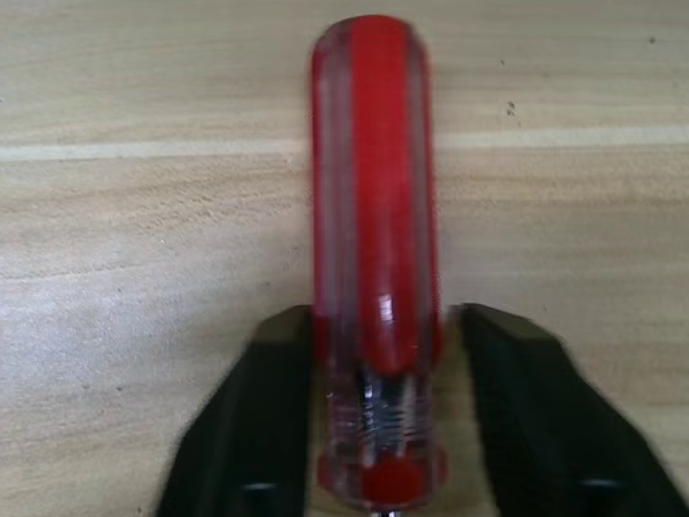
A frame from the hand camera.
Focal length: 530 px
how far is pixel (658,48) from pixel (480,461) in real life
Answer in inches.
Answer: Straight line: 3.8 inches.
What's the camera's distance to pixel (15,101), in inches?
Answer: Approximately 4.3 inches.
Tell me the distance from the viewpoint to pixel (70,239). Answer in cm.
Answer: It's roughly 10.5 centimetres from the lens.
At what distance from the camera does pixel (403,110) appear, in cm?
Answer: Close to 9.6 centimetres.
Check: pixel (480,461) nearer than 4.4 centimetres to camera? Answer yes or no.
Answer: No.
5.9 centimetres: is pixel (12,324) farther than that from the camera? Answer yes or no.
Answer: Yes.
